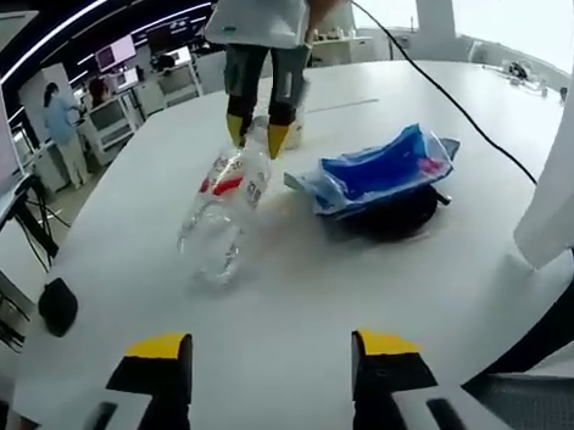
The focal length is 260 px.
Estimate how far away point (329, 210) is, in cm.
24.3
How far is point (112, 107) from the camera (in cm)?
217.1
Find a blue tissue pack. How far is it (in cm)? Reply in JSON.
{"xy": [349, 182], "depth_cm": 25.1}
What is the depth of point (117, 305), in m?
0.246
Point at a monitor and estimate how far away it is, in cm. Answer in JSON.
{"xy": [121, 50], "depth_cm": 241.9}
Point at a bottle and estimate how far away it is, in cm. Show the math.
Pixel: (218, 227)
Endpoints: (202, 185), (254, 208)
Span in pixels = sqrt((254 - 202)**2 + (208 - 185)**2) = 57 px
True span ~ 5.5 cm
Distance = focal length * true span / span in pixels = 260 * 5.5 / 57 = 25.1 cm
